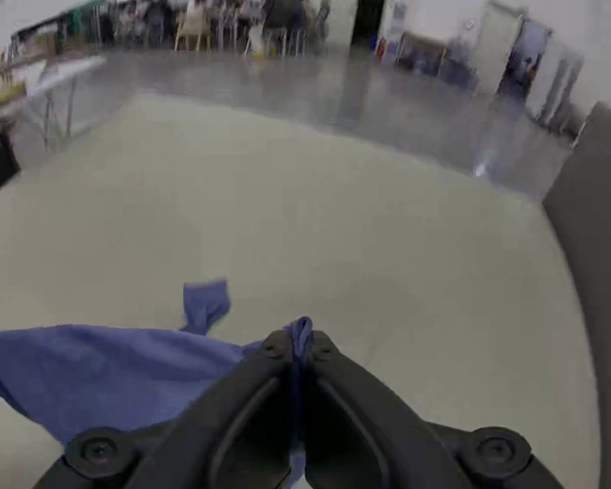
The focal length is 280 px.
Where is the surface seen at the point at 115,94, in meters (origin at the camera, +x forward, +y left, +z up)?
(2.571, 2.292, 1.755)

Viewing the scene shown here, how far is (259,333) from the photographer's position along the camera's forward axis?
0.492 meters

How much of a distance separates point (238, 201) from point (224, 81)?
305.9 centimetres

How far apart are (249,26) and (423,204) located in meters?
5.155

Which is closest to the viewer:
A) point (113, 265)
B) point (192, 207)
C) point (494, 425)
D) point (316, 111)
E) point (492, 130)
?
point (494, 425)

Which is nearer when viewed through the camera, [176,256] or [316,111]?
[176,256]

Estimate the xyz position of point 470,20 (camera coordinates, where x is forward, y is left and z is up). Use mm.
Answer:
(4087, -3649, 4703)

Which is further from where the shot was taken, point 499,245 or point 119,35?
point 119,35

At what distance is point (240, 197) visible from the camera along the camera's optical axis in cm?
73.0

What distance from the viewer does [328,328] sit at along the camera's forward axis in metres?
0.514

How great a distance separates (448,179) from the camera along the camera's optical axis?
934mm

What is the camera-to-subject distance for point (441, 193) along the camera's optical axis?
34.06 inches

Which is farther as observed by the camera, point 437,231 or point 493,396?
point 437,231

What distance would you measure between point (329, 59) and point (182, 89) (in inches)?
118.57

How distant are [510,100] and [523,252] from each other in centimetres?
745.8

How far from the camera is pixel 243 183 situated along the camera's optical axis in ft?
2.547

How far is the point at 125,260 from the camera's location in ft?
1.801

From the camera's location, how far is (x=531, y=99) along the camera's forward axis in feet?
14.604

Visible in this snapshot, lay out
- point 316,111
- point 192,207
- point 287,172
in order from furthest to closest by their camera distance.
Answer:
point 316,111 > point 287,172 > point 192,207

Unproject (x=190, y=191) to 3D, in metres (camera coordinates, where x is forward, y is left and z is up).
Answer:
(0.729, 0.316, 0.143)

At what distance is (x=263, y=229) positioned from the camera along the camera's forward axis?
66.5 centimetres

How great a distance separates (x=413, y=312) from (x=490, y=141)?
3448 mm

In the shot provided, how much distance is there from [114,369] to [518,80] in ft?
28.191
